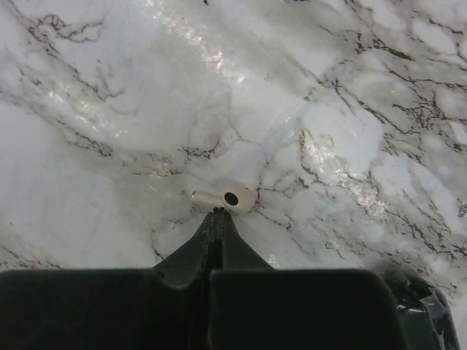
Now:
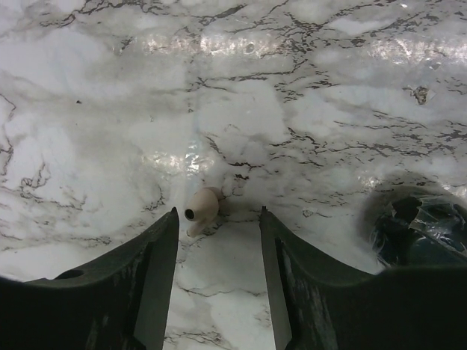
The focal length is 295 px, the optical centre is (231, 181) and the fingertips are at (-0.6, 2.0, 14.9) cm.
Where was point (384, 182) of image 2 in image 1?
[399, 255]
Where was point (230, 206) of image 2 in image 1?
[272, 200]
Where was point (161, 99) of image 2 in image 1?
[290, 68]
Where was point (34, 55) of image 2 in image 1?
out of view
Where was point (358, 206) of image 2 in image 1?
[369, 262]
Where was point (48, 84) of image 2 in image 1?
out of view
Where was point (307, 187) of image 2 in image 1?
[346, 225]
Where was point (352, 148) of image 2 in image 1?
[398, 217]
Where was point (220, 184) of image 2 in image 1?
[279, 176]
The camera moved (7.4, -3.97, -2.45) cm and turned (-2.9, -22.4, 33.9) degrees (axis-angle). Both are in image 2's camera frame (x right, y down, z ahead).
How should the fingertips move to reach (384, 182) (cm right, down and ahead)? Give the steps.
Same point in image 1: (399, 255)
Lens distortion: small
Without the rotation = (399, 255) rotated by (2.9, 22.4, -33.9) degrees = (618, 74)
Disparity in x = 618 − 384 = 234 px
Pixels from centre = 618 − 231 = 387 px
Depth = (focal length × move right − pixels from centre × move ahead) / disparity = (295 × 7.4 − 387 × (-2.45)) / 234 = (2183 − (-948.15)) / 234 = 3131.15 / 234 = 13.4 cm
Right of the camera = (x − centre x) × depth / focal length = (384 − 231) × 13.4 / 295 = 6.9 cm
Down from the camera = (y − centre y) × depth / focal length = (182 − 181) × 13.4 / 295 = 0.0 cm
Offset = (right, down, depth) − fingertips = (6.9, 0.0, 13.4) − (-0.6, 2.0, 14.9) = (7.5, -2.0, -1.5) cm
Between the fingers? no
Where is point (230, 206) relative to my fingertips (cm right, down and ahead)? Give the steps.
Same point in image 1: (272, 200)
Lens distortion: small
Without the rotation = (272, 200) rotated by (2.9, 22.4, -33.9) degrees = (396, 121)
Disparity in x = 396 − 230 = 166 px
Pixels from centre = 396 − 231 = 165 px
Depth = (focal length × move right − pixels from centre × move ahead) / disparity = (295 × 7.4 − 165 × (-2.45)) / 166 = (2183 − (-404.25)) / 166 = 2587.25 / 166 = 15.6 cm
Right of the camera = (x − centre x) × depth / focal length = (230 − 231) × 15.6 / 295 = -0.1 cm
Down from the camera = (y − centre y) × depth / focal length = (206 − 181) × 15.6 / 295 = 1.3 cm
Offset = (right, down, depth) − fingertips = (-0.1, 1.3, 15.6) − (-0.6, 2.0, 14.9) = (0.5, -0.7, 0.7) cm
Between the fingers? maybe
